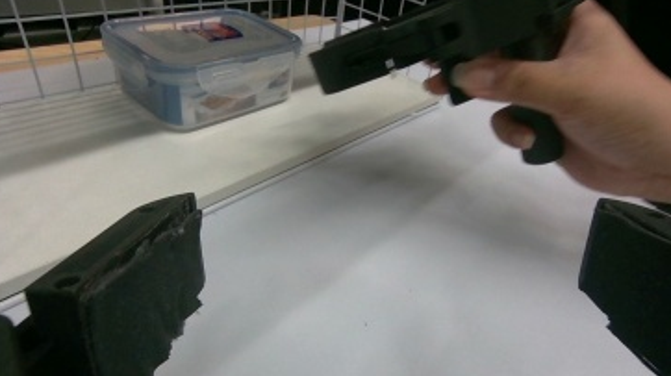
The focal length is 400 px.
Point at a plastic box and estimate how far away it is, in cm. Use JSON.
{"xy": [202, 62], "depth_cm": 25.8}
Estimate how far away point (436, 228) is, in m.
0.270
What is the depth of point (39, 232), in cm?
19.3
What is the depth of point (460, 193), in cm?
30.7
